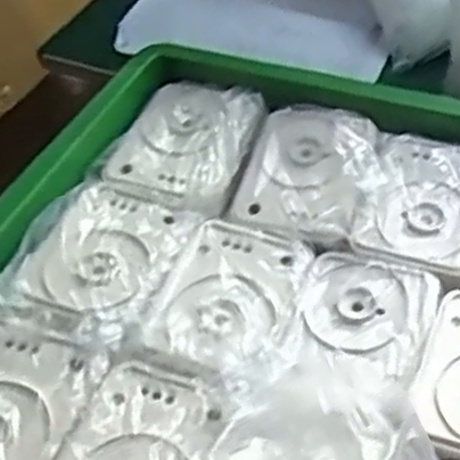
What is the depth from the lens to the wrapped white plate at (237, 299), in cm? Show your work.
Edges: (153, 302), (299, 346)
Real span across the view ≈ 10.9 cm
Span in pixels = √((299 − 153)² + (346 − 302)²) = 152 px
Focal length ≈ 790 px
Depth = focal length × real span ÷ span in pixels = 790 × 10.9 ÷ 152 = 56.7 cm
